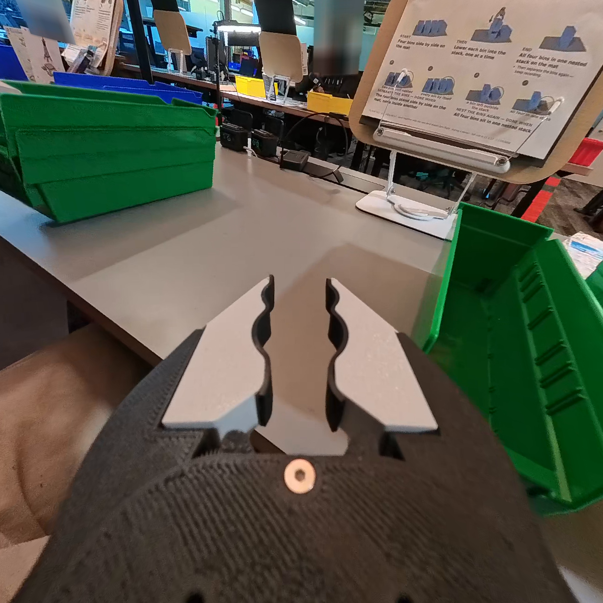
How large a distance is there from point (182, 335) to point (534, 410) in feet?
0.93

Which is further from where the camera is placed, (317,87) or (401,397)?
(317,87)

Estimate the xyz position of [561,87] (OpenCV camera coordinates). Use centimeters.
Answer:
(34.9, -28.8, 34.0)

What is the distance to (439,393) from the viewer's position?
7.1cm

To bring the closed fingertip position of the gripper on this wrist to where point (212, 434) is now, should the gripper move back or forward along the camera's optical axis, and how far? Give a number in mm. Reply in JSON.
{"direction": "back", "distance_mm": 90}

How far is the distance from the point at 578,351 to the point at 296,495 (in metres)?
0.23

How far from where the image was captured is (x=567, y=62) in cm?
33.4

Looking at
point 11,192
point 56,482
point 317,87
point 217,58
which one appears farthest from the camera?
point 317,87

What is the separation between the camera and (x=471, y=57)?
37.4cm

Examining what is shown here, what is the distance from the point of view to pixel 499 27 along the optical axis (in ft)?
1.18

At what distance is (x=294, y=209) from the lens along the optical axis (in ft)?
1.60

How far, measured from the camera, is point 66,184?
0.30 m

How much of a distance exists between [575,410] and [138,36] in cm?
187.5

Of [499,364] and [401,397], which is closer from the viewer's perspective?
[401,397]

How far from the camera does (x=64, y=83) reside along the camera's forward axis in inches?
25.44

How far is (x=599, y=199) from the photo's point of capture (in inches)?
137.21

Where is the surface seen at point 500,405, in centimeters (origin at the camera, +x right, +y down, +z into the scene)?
(16.8, 8.8, 21.3)

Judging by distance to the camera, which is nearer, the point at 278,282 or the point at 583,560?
the point at 583,560

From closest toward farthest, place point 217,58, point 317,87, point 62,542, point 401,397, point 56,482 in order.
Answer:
point 62,542
point 401,397
point 56,482
point 217,58
point 317,87

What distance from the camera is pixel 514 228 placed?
308mm

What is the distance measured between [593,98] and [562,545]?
1.651 feet

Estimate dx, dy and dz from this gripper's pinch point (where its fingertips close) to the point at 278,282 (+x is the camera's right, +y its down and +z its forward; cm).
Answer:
(-2.9, -0.9, 16.0)

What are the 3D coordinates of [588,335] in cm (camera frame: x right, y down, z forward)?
(19.3, 2.3, 17.0)

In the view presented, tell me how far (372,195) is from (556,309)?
47.3cm

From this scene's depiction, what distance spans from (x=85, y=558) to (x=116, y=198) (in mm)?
438

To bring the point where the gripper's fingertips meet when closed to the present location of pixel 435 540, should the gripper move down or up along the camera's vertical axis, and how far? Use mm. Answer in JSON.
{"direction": "down", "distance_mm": 54}

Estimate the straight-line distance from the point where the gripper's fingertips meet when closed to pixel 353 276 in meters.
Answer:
0.21
